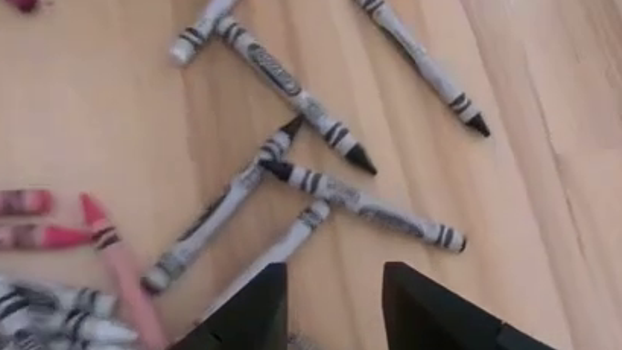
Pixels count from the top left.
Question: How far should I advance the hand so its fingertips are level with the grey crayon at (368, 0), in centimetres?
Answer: 14.7 centimetres.

